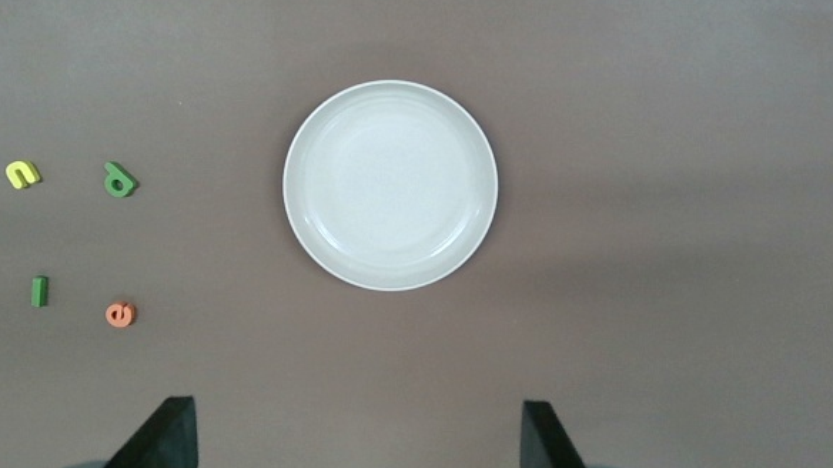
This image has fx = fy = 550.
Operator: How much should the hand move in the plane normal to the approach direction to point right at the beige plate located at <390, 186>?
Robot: right: 0.5 centimetres; up: 4.2 centimetres
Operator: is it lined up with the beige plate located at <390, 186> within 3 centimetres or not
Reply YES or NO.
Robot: NO
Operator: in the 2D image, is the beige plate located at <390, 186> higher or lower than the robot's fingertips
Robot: higher
